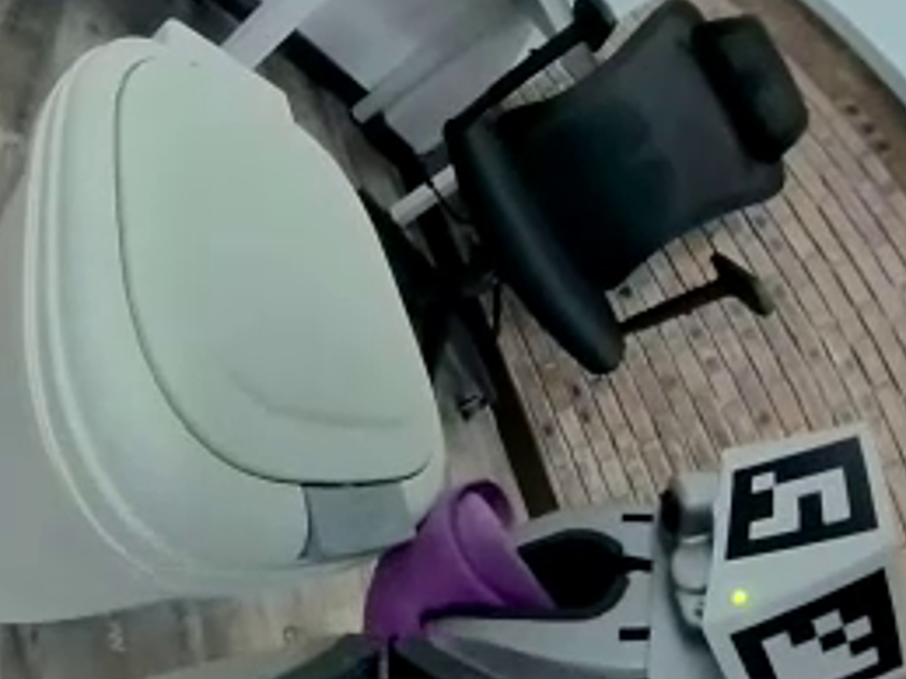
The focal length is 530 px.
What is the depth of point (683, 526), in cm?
18.9
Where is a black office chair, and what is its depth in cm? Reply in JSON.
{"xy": [624, 173], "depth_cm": 109.8}
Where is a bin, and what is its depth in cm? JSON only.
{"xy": [208, 327], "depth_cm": 18.0}
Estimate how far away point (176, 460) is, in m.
0.153
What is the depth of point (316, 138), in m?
1.432
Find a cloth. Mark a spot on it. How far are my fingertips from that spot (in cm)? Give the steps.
Where the fingertips would meet: pixel (412, 623), depth ≈ 11.0 cm
Cloth: pixel (449, 558), depth ≈ 22.3 cm
Forward = object depth - fingertip depth = 22.3 - 11.0 = 11.3 cm
Right of the fingertips ≈ 2.4 cm
Down from the fingertips ≈ 2.5 cm
Distance = sqrt(forward^2 + right^2 + down^2) = sqrt(11.3^2 + 2.4^2 + 2.5^2) = 11.8 cm
